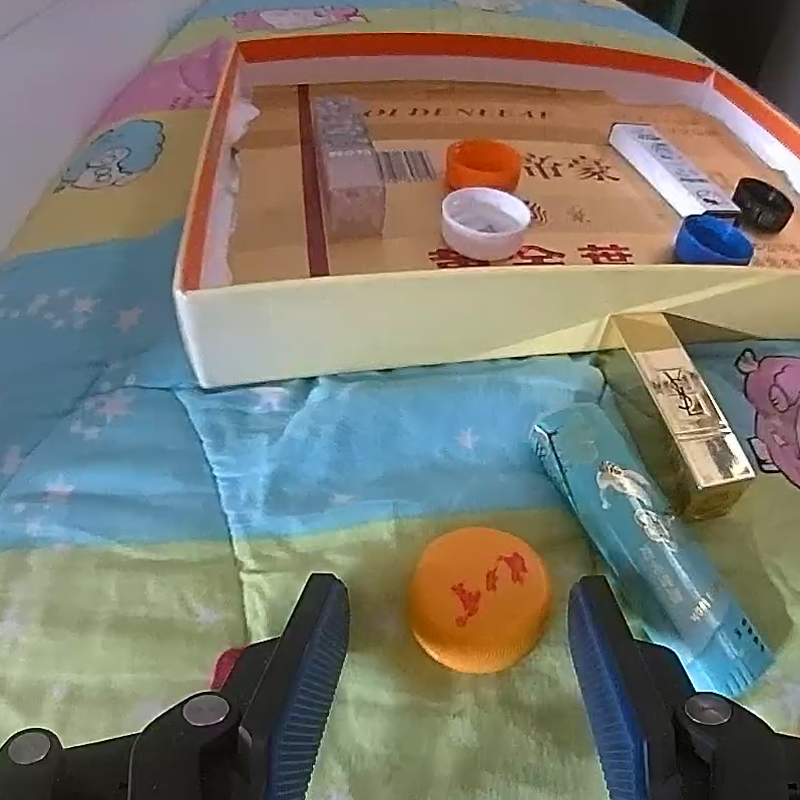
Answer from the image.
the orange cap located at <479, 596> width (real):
3.0cm
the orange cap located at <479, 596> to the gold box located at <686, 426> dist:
6.9cm
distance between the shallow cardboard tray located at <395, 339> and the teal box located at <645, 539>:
8.0cm
